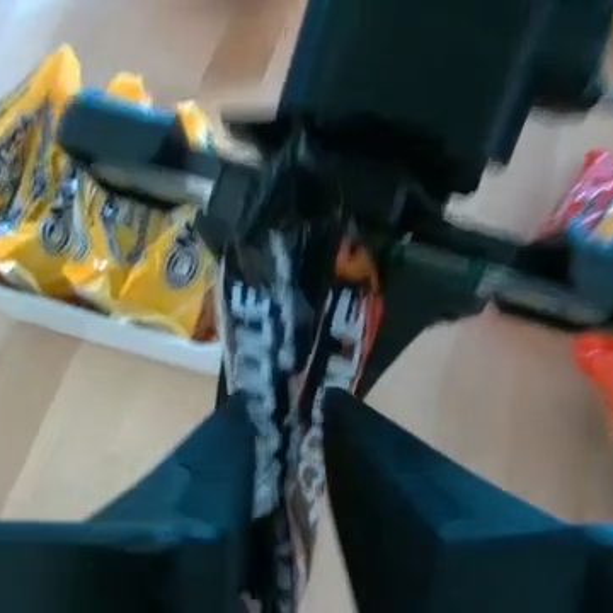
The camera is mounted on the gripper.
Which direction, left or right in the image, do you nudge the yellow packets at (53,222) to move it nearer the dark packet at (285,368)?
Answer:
right
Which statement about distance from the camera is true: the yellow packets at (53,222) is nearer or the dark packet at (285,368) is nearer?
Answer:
the dark packet is nearer
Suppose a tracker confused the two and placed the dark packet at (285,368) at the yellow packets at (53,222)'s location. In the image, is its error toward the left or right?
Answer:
left
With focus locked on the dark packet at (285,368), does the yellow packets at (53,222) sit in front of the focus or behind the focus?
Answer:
behind the focus
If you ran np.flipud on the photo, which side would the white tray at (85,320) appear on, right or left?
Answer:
left
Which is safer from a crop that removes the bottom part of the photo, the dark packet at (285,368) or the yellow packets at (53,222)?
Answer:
the yellow packets
